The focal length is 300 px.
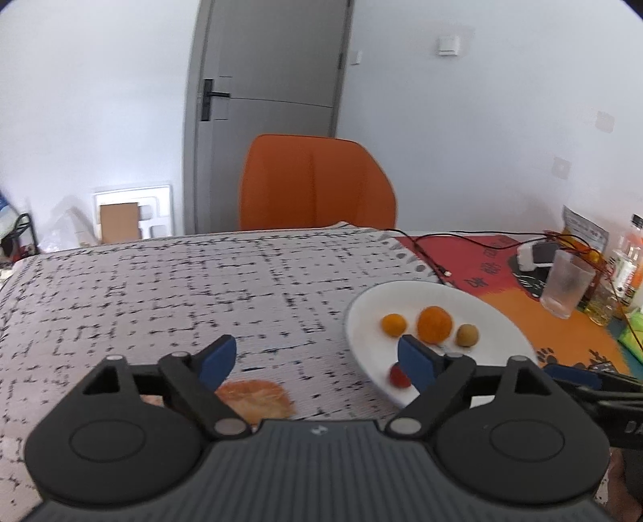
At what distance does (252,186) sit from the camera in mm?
654

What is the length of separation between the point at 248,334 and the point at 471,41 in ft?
3.764

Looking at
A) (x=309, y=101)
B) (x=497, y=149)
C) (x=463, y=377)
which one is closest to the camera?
(x=463, y=377)

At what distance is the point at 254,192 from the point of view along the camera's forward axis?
0.657 metres

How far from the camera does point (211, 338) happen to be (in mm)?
269

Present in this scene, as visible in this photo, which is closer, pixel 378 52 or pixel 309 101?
pixel 378 52

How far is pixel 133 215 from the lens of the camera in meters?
1.366

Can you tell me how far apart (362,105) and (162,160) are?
43.34 inches

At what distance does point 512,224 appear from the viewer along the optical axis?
76.5 centimetres

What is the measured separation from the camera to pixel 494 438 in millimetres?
49

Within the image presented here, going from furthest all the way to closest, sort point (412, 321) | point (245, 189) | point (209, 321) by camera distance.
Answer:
point (245, 189) → point (412, 321) → point (209, 321)

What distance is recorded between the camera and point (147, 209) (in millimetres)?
1420

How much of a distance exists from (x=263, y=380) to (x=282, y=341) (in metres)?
0.068

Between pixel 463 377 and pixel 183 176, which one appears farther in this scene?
pixel 183 176

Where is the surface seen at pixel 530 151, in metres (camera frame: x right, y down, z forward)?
(0.613, -0.338, 0.660)

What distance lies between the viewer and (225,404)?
0.067m

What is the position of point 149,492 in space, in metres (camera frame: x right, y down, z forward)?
(-0.030, 0.040, 0.035)

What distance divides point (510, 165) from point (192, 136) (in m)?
1.447

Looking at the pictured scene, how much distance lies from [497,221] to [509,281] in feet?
1.376

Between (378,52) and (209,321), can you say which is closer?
(209,321)

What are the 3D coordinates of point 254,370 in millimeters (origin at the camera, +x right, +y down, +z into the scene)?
(-56, 89, 247)

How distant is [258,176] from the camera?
2.181 feet

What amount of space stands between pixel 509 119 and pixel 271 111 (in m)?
1.220
